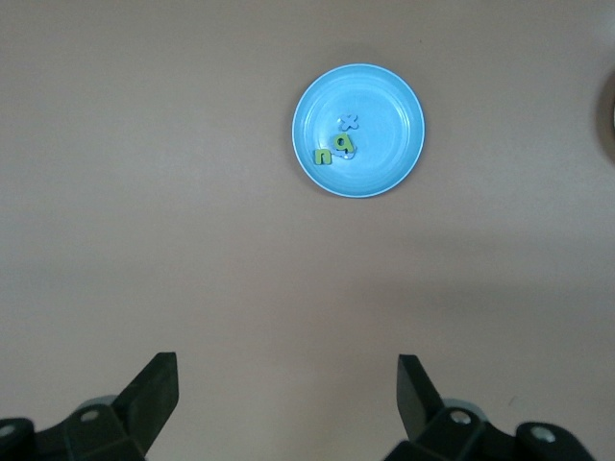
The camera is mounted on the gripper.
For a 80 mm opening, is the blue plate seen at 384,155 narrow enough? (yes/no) No.
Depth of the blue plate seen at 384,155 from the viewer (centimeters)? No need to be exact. About 58 cm.
